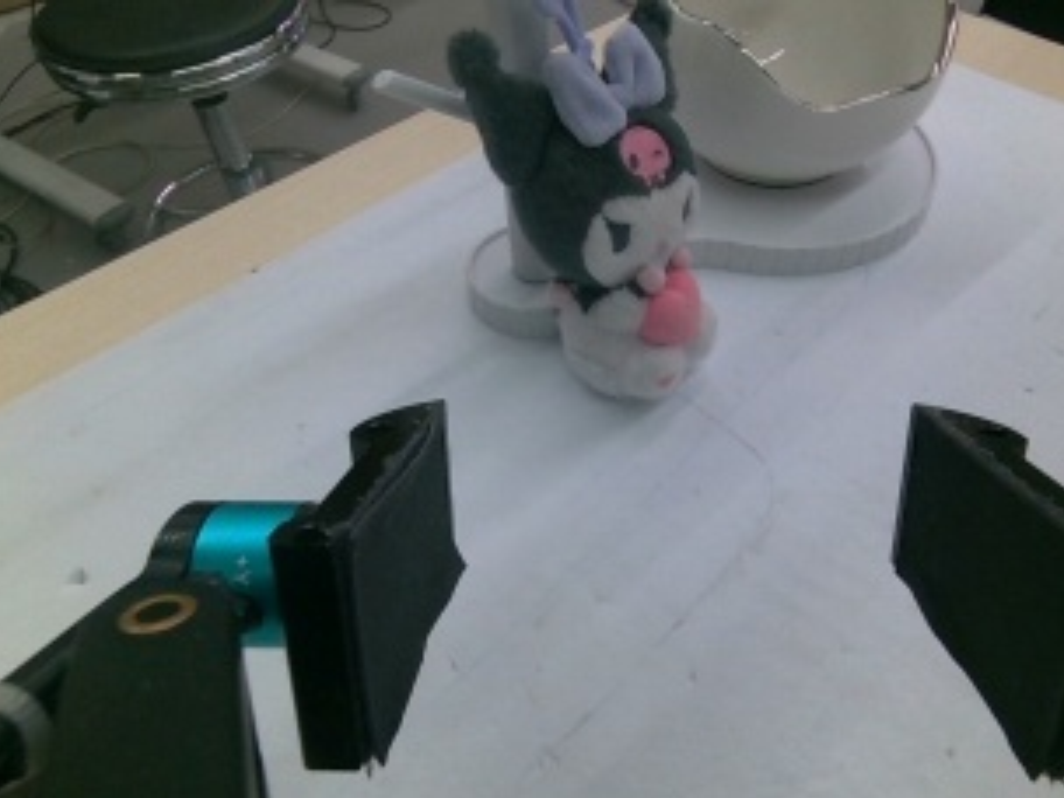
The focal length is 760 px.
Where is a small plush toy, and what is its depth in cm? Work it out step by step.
Pixel: (589, 152)
Edges: (522, 229), (691, 162)
Apparent size = √((691 - 522)² + (229 - 162)²) = 182 px
Actual size ≈ 5.8 cm
Depth = focal length × actual size / apparent size = 760 × 5.8 / 182 = 24.2 cm
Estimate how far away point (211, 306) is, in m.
0.318
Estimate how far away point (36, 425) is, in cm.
27.8
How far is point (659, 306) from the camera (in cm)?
25.6
